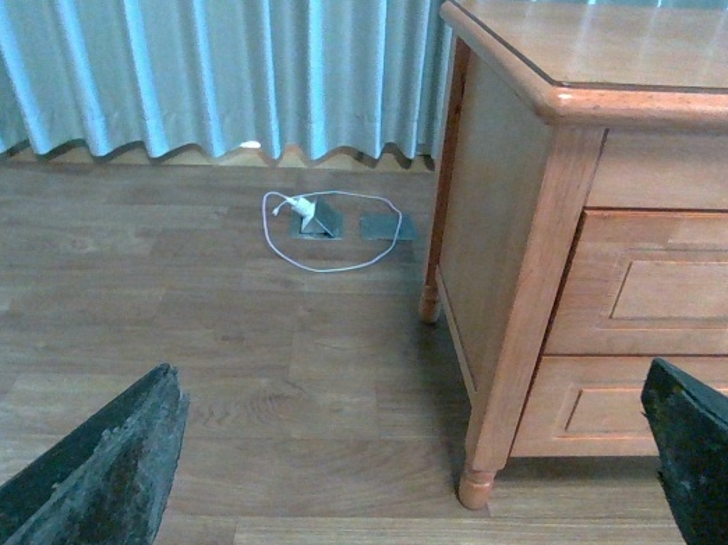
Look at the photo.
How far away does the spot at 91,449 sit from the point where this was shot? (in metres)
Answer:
About 0.074 metres.
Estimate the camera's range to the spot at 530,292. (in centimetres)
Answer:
Depth: 47.4 centimetres.
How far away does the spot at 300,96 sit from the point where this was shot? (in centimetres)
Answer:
Somewhere near 146.2 centimetres.
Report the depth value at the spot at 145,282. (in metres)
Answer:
1.066 metres or so.
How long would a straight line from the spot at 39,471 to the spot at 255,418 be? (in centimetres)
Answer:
Best guess: 75.6 centimetres.
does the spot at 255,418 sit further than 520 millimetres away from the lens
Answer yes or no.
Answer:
yes
